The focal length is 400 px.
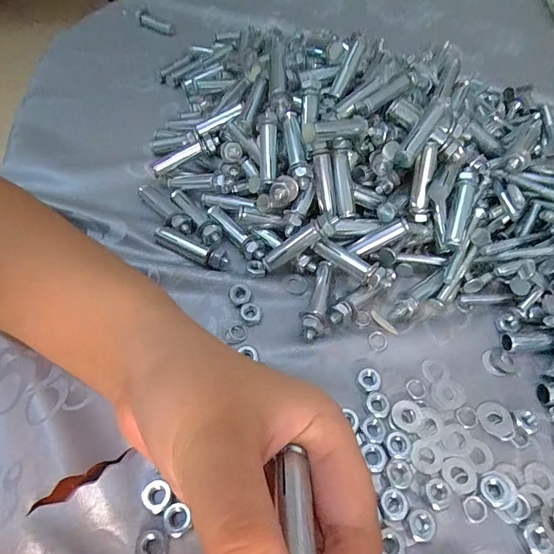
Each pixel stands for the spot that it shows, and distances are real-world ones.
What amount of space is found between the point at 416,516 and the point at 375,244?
0.490 ft

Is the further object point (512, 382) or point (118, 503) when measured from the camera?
point (512, 382)

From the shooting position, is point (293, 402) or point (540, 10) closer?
point (293, 402)

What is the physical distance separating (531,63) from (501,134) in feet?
0.781

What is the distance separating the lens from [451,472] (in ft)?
0.655

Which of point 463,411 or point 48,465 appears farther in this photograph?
point 463,411

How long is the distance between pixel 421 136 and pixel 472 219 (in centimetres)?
6.4

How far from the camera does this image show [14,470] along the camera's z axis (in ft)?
0.627

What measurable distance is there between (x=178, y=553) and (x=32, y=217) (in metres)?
0.189

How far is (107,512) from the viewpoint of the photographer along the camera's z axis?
0.182m

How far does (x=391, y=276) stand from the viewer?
259 mm

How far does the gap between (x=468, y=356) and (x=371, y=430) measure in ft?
0.258

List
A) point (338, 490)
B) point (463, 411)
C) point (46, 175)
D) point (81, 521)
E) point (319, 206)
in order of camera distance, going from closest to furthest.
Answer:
point (338, 490) < point (81, 521) < point (463, 411) < point (319, 206) < point (46, 175)

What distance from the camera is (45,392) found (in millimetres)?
210

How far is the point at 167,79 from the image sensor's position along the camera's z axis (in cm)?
38.4

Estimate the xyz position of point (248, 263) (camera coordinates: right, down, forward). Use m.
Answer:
(-0.019, -0.009, 0.263)

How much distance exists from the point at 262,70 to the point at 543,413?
28.0 centimetres

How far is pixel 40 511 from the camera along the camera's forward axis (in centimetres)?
18.1

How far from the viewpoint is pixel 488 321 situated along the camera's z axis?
0.830 feet

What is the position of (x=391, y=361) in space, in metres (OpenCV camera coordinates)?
(0.067, 0.049, 0.232)

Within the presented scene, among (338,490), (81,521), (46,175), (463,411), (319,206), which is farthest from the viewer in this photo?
(46,175)

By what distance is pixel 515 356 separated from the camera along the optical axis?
0.239 m

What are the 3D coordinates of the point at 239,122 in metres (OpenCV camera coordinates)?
(-0.027, -0.111, 0.287)
